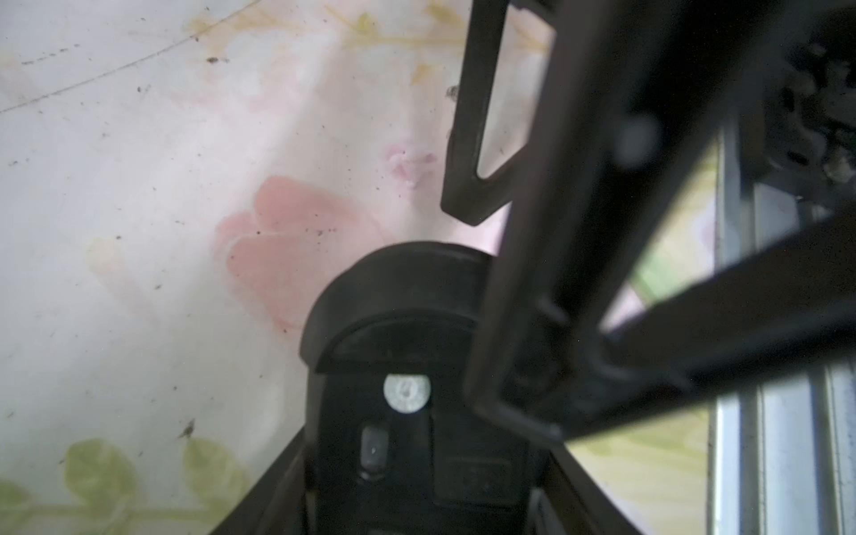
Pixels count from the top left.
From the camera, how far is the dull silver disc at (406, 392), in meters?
0.065 m from the camera.

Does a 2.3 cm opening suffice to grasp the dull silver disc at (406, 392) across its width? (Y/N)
Y

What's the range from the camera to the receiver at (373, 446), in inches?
Roughly 2.6 in from the viewpoint.

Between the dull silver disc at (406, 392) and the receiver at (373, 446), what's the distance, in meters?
Roughly 0.014 m in a straight line.

